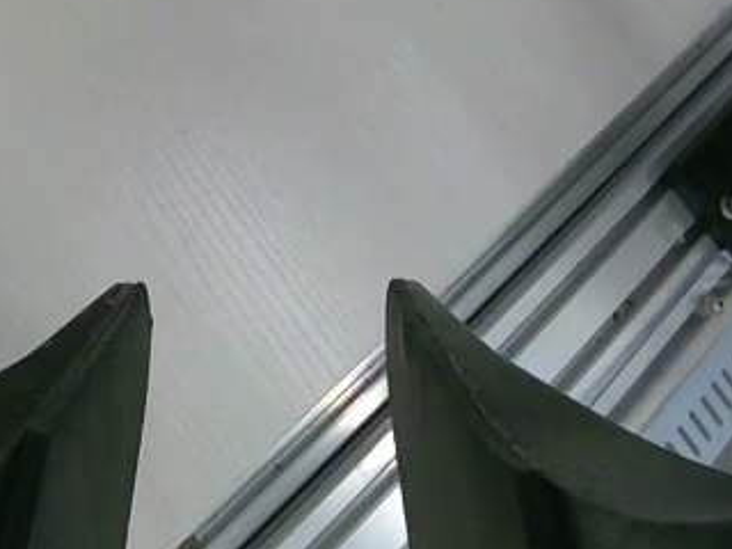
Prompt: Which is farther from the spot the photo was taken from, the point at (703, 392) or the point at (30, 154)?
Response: The point at (703, 392).

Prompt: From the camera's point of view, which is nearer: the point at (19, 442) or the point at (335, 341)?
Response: The point at (19, 442).

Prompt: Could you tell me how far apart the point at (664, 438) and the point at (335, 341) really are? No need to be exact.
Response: 0.18 m.

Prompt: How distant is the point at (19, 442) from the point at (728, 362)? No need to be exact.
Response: 0.46 m.

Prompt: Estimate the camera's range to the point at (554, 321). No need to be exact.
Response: 0.45 m.

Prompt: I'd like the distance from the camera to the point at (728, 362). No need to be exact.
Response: 0.49 m.

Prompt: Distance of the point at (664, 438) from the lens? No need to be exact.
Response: 0.46 m.

